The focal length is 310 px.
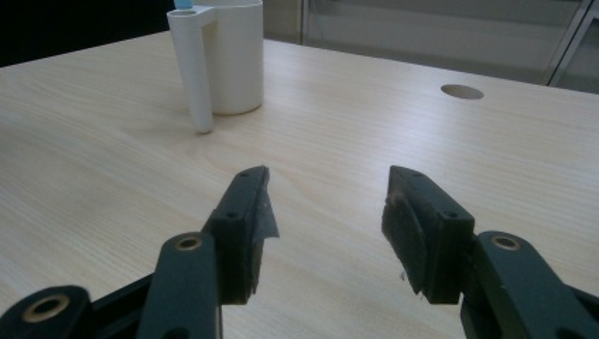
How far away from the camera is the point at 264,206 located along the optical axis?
93 mm

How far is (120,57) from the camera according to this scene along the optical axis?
45.1cm

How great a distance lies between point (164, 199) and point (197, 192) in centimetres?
2.1

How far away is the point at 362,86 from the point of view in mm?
380

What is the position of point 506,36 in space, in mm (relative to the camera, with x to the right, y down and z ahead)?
(862, -554, 1266)

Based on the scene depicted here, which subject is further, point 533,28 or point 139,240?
point 533,28

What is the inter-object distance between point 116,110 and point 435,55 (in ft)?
4.754

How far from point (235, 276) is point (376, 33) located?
157.7cm

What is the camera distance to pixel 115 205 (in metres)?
0.199

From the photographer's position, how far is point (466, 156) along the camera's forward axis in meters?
0.257

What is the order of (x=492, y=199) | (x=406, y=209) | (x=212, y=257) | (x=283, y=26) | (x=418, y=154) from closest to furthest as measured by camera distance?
(x=212, y=257) < (x=406, y=209) < (x=492, y=199) < (x=418, y=154) < (x=283, y=26)

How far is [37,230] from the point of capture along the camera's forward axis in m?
0.180

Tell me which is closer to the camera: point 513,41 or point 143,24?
point 143,24

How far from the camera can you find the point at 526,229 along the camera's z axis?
0.621ft

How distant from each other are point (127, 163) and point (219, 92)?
102 millimetres

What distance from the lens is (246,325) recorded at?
13.8cm

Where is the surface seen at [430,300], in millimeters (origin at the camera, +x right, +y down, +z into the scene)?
(33, 33, 77)

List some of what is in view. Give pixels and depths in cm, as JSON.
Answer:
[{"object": "white cup", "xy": [229, 60], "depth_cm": 27.1}]
